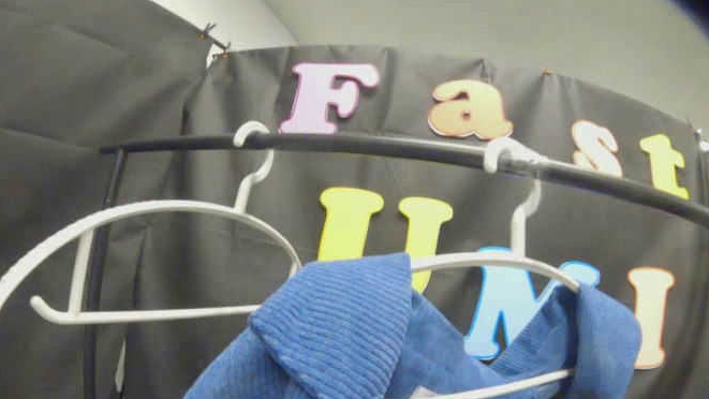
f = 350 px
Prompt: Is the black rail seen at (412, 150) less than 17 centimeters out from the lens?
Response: No

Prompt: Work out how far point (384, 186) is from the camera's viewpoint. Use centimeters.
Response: 91.4 centimeters

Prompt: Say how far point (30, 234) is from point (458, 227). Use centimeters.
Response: 110.8 centimeters

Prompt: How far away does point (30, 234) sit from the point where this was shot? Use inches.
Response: 22.7 inches

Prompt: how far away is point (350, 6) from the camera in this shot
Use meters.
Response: 2.338 meters

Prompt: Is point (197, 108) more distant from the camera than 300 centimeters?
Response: No

